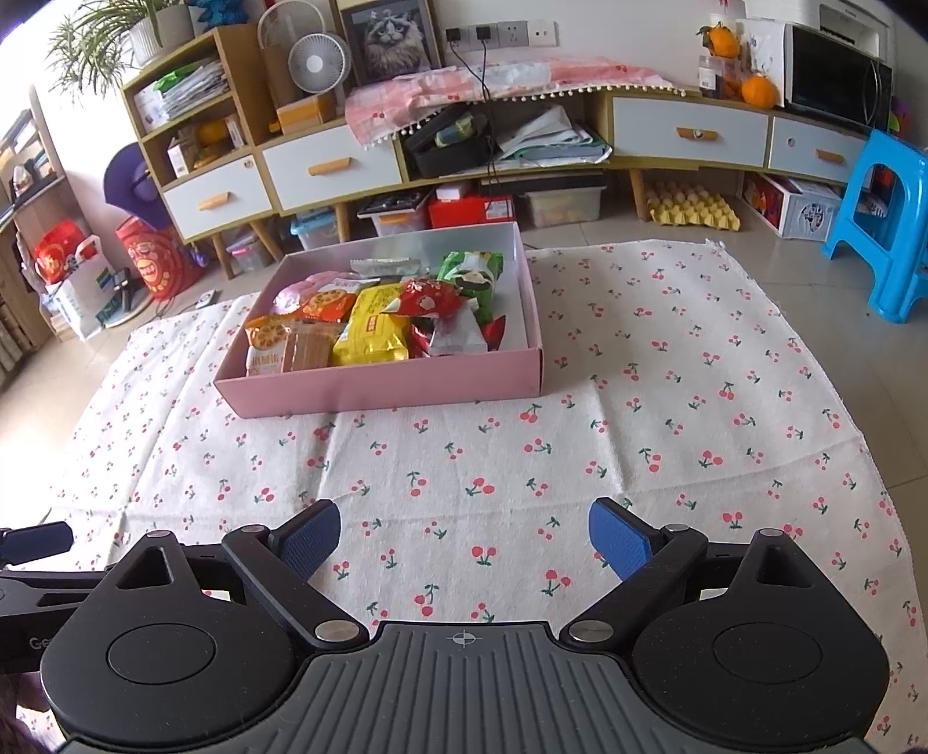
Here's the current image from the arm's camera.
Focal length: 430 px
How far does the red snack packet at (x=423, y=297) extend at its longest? Around 4.5 cm long.
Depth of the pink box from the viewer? The pink box sits about 28.8 cm away.
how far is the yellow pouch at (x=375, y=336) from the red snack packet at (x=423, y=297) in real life 4.4 cm or so.
